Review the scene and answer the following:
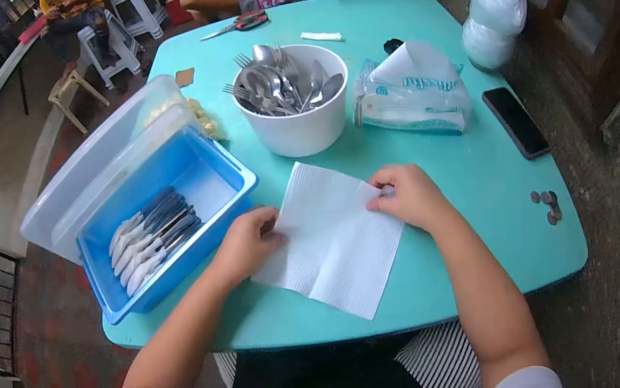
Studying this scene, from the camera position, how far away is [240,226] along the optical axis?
367mm

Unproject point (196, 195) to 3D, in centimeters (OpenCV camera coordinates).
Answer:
(-20.0, 0.1, 49.0)

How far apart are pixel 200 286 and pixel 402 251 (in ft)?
0.908

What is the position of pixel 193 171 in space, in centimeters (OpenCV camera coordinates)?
(-21.4, -4.4, 50.9)

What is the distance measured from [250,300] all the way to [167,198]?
0.815 ft

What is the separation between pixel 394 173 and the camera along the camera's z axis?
376 mm

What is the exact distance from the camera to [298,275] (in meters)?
0.394

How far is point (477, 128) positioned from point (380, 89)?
0.213m

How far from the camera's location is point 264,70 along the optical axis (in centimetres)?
44.4

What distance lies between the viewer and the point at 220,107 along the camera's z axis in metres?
0.596

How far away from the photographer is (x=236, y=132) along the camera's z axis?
561 mm

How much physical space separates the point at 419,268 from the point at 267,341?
0.237 m

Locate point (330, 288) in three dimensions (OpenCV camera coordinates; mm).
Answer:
(30, 128, 382)

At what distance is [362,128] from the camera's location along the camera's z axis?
0.511 meters

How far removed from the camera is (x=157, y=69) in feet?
2.312

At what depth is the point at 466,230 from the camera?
1.122 feet

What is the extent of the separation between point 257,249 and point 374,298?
0.562 feet
